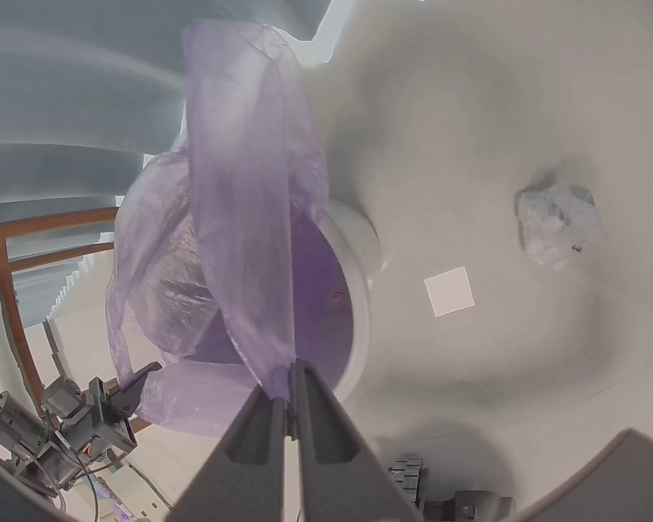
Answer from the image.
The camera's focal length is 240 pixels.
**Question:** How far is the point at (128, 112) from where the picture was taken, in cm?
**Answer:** 29.5 centimetres.

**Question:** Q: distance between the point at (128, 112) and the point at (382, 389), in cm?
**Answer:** 67.9 centimetres.

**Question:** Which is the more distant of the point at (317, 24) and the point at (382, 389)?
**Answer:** The point at (382, 389).

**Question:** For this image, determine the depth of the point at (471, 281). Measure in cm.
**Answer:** 34.0 centimetres.

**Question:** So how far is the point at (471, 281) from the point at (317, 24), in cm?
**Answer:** 46.0 centimetres.

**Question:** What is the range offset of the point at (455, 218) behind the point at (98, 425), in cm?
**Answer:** 15.4 centimetres.

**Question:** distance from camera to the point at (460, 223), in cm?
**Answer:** 33.1 centimetres.

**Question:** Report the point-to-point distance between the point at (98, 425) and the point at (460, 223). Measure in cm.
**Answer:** 54.0 centimetres.

